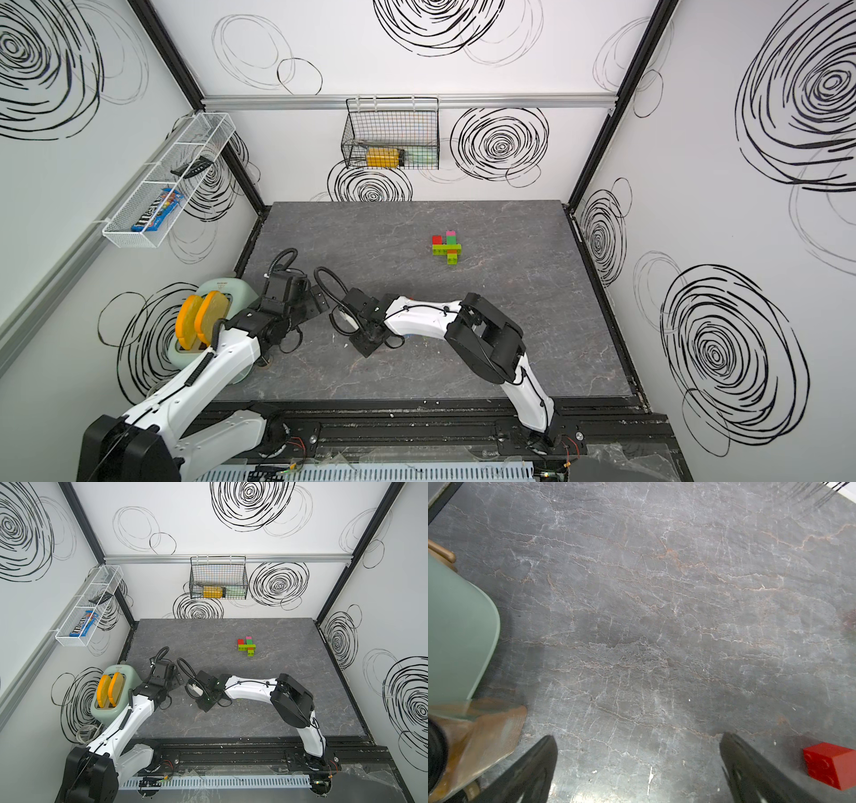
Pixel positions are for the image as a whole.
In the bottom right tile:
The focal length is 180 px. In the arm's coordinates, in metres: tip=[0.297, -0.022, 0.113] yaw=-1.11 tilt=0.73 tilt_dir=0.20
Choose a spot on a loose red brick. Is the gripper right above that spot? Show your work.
Loose red brick: at (833, 765)
Spot straight below the gripper: (615, 716)
Error right in the image: about 0.243 m
Error up in the image: about -0.054 m
Image right, in the arm's axes = (cos(yaw), sin(yaw)) = (cos(-1.11), sin(-1.11)) = (0.445, -0.896)
Image up, in the arm's axes = (-sin(yaw), cos(yaw)) = (0.896, 0.445)
Move = error right * image right + error up * image up = 0.243 * (0.445, -0.896) + (-0.054) * (0.896, 0.445) = (0.060, -0.242) m
New position = tip + move = (0.297, -0.022) + (0.060, -0.242) = (0.357, -0.264) m
Distance to move = sqrt(0.060^2 + (-0.242)^2) = 0.249 m
Lined up (within 0.02 m)? 0.249 >= 0.02, so no
